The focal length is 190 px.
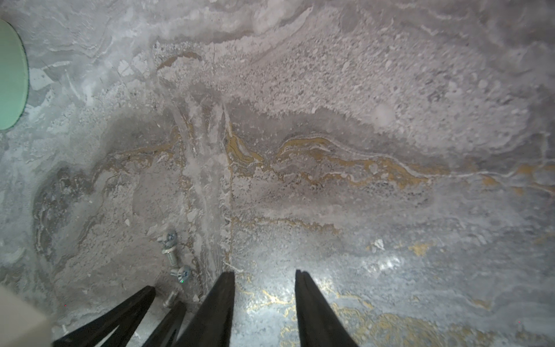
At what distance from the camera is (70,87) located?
18.1 cm

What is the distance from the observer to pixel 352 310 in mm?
127

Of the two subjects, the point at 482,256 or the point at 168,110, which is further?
the point at 168,110

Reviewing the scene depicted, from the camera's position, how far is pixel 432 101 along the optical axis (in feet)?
0.352

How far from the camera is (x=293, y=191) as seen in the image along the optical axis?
132 mm

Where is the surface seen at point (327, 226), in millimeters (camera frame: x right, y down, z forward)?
(40, 34, 127)

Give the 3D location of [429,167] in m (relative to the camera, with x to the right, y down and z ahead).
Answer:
(0.093, -0.002, 0.110)

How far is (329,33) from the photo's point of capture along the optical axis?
0.119 m

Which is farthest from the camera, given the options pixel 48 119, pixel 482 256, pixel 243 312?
pixel 48 119

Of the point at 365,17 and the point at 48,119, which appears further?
the point at 48,119

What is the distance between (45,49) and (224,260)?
0.253m

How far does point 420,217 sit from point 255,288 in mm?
118

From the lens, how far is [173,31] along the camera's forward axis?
0.483 feet

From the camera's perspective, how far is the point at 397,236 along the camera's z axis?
117 millimetres

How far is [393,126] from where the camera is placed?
113 millimetres

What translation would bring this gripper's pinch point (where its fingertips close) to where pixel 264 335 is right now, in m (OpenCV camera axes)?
(-0.002, 0.065, 0.050)

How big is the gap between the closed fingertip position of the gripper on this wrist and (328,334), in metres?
0.042

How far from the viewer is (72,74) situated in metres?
0.178

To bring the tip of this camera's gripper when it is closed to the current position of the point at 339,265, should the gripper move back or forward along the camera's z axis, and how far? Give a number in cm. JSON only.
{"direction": "forward", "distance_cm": 3.2}

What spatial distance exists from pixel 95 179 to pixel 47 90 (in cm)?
9.8

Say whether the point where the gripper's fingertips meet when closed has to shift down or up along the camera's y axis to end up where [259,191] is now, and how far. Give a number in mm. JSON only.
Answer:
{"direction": "up", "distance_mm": 37}

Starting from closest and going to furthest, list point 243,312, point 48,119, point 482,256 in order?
1. point 482,256
2. point 243,312
3. point 48,119

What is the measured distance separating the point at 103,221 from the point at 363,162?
0.227 meters

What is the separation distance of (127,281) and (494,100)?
11.39 inches

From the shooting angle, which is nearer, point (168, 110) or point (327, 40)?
point (327, 40)

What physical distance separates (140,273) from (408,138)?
9.00 inches

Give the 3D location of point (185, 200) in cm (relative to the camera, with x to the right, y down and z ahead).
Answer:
(-6.5, 2.2, 15.5)
